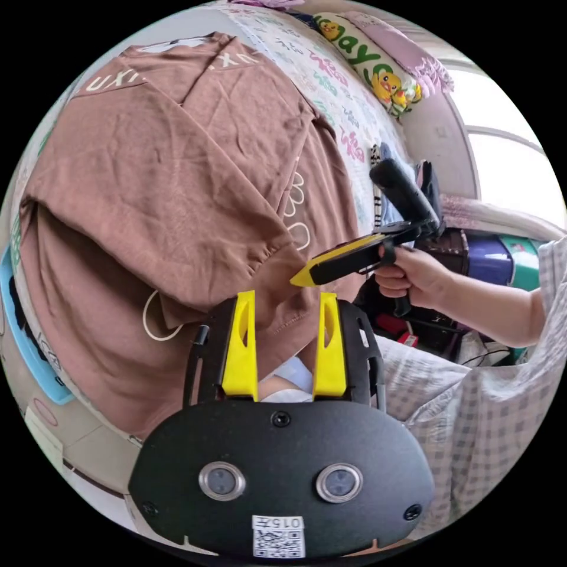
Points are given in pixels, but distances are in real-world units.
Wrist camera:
A straight line from the spot at pixel 156,377 to the spot at pixel 331,209 would be 374 millimetres long.
The distance between the camera and the spot at pixel 264,211 comes out to 189 millimetres.
Of the spot at pixel 248,420 and the spot at pixel 268,355, the one farther from the camera is the spot at pixel 268,355.
